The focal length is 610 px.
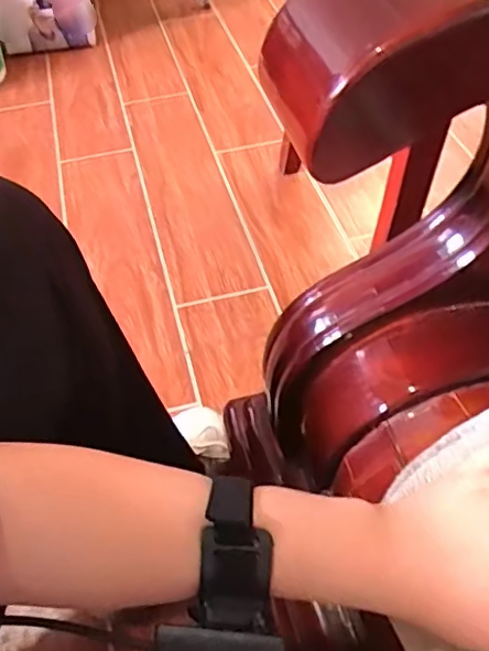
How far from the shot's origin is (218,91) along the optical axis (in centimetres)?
126.7

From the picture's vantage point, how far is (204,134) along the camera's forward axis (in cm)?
117.2

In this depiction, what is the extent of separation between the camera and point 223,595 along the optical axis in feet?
1.07

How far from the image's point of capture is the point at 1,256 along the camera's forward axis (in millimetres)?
381

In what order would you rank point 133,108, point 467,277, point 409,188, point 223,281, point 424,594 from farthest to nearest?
point 133,108
point 223,281
point 409,188
point 467,277
point 424,594

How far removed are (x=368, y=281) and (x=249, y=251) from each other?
0.54 meters

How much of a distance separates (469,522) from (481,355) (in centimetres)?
13.3

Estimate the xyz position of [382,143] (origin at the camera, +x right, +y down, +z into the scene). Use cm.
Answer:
(7.2, -9.5, 32.1)

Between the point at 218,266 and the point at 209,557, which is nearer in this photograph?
the point at 209,557

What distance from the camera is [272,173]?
111.1 cm

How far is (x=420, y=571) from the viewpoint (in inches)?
12.31

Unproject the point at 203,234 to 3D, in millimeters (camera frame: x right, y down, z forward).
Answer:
(-71, -156, 1038)

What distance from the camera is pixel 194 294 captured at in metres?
0.96

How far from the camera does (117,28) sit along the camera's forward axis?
1.61 m

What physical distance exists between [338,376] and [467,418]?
0.316 feet

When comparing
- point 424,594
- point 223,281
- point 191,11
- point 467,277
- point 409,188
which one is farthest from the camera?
point 191,11

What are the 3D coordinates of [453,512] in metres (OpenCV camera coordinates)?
(0.106, 0.095, 0.329)

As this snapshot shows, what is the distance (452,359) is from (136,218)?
727mm

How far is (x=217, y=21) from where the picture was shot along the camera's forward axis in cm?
158.9

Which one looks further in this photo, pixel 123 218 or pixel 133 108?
pixel 133 108

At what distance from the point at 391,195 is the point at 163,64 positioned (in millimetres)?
970

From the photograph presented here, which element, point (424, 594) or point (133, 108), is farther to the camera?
point (133, 108)

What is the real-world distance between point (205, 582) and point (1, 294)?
0.21 m
